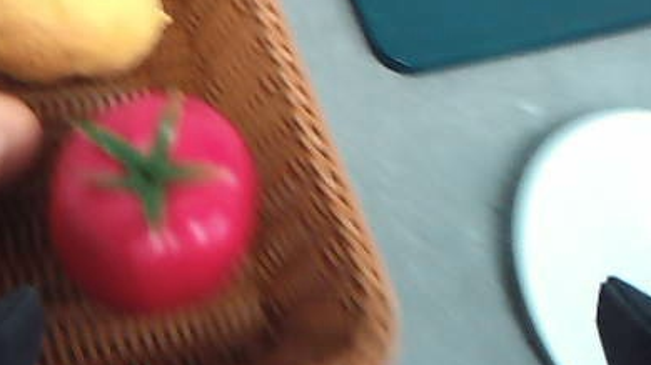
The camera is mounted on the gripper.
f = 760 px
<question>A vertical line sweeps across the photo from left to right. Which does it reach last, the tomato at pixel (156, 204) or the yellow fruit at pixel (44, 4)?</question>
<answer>The tomato</answer>
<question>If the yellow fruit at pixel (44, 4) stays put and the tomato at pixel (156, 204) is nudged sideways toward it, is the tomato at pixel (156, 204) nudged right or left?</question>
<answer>Left</answer>
